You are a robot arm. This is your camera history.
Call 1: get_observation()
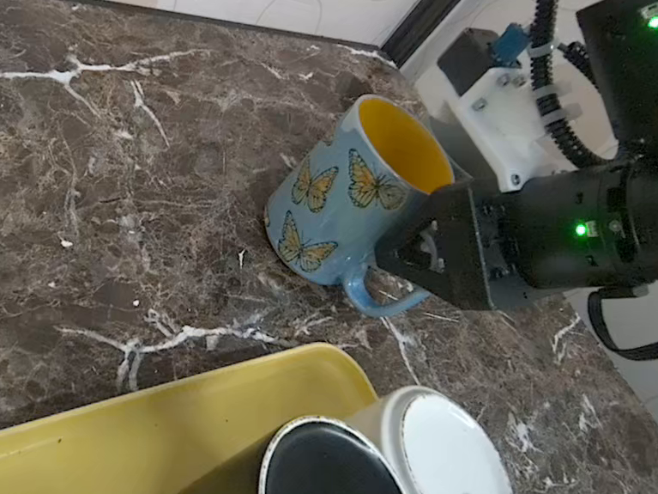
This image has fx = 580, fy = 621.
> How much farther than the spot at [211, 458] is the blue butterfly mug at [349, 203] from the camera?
About 8.0 cm
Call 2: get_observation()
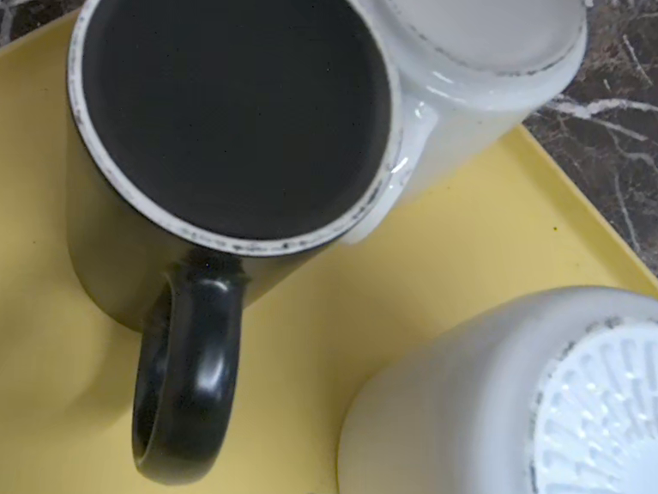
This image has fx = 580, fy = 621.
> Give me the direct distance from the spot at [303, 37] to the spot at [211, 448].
About 9.2 cm
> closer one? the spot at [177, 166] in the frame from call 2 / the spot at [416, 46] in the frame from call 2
The spot at [177, 166] in the frame from call 2
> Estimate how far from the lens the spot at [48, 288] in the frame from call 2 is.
About 18.7 cm
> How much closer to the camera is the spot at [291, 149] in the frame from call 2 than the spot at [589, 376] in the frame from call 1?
51.1 cm
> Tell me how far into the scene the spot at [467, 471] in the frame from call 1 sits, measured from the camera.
About 33.0 cm
